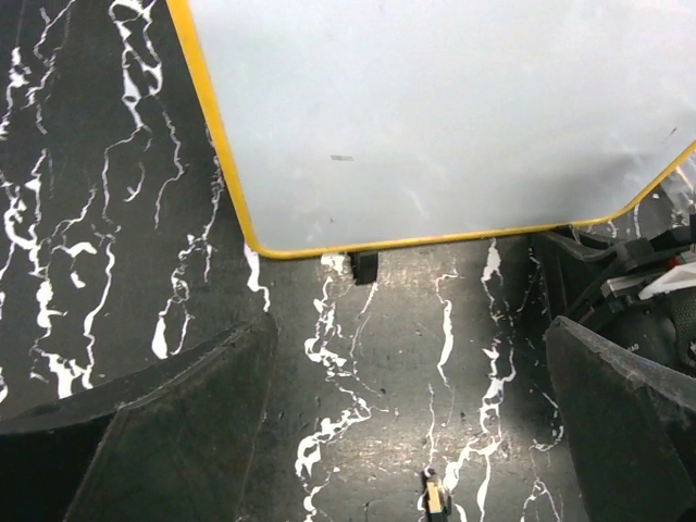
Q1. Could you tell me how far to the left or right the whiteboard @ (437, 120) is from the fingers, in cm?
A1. right by 1.1 cm

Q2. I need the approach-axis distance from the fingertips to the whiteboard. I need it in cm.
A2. 10.5 cm

